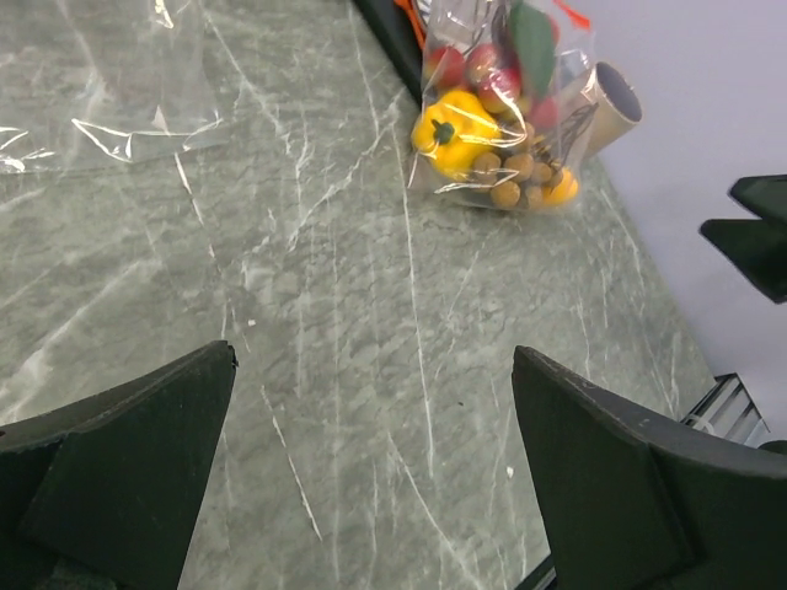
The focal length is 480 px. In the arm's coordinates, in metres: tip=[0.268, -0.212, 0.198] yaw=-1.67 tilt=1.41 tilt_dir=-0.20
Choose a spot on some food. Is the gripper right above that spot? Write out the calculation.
Food: at (455, 129)
Going straight down, the gripper lands at: (216, 450)
Error right in the picture ≈ 0.140 m
Error up in the picture ≈ 0.287 m
Picture right, in the arm's axes = (cos(yaw), sin(yaw)) = (cos(-1.67), sin(-1.67)) = (-0.099, -0.995)
Picture up, in the arm's axes = (-sin(yaw), cos(yaw)) = (0.995, -0.099)
Move = error right * picture right + error up * picture up = 0.140 * (-0.099, -0.995) + 0.287 * (0.995, -0.099) = (0.272, -0.168) m
Target = tip + move = (0.268, -0.212) + (0.272, -0.168) = (0.540, -0.380) m
Length of the move = sqrt(0.272^2 + (-0.168)^2) = 0.320 m
Lined up (within 0.02 m)? 0.320 >= 0.02, so no
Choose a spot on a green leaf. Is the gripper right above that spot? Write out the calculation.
Green leaf: at (529, 23)
Going straight down, the gripper lands at: (216, 450)
Error right in the picture ≈ 0.167 m
Error up in the picture ≈ 0.365 m
Picture right, in the arm's axes = (cos(yaw), sin(yaw)) = (cos(-1.67), sin(-1.67)) = (-0.099, -0.995)
Picture up, in the arm's axes = (-sin(yaw), cos(yaw)) = (0.995, -0.099)
Move = error right * picture right + error up * picture up = 0.167 * (-0.099, -0.995) + 0.365 * (0.995, -0.099) = (0.347, -0.202) m
Target = tip + move = (0.268, -0.212) + (0.347, -0.202) = (0.615, -0.414) m
Length of the move = sqrt(0.347^2 + (-0.202)^2) = 0.402 m
Lined up (within 0.02 m)? 0.402 >= 0.02, so no
